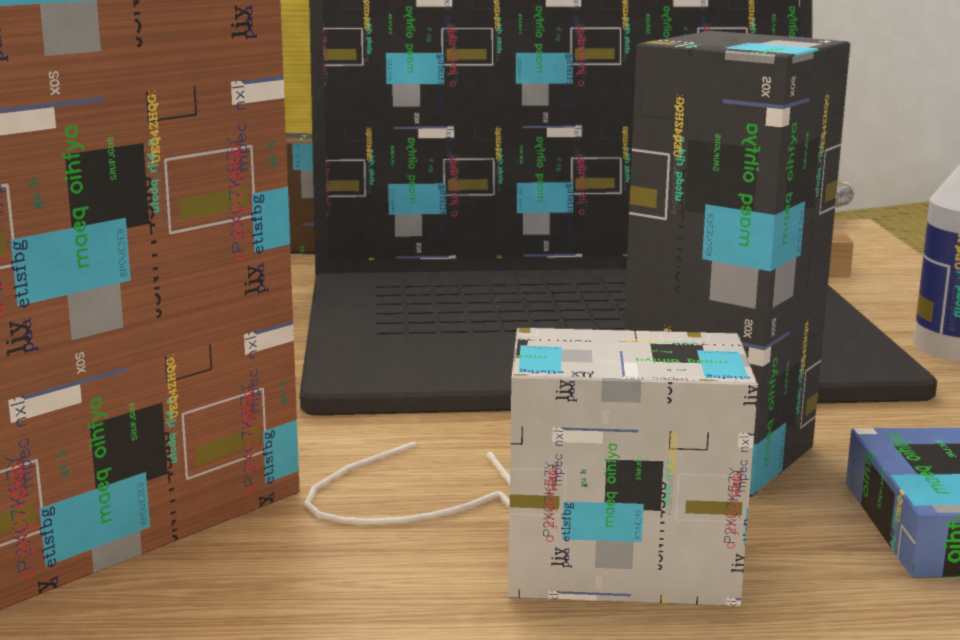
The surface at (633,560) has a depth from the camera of 50.6 cm.
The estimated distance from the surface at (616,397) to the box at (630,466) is 2.8 cm.
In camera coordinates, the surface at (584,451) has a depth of 49.3 cm.
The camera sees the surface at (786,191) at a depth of 56.5 cm.
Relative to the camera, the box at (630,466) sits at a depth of 49.4 cm.
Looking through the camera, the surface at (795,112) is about 55.7 cm away.
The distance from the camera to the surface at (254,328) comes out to 56.2 cm.
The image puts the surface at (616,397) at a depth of 48.5 cm.
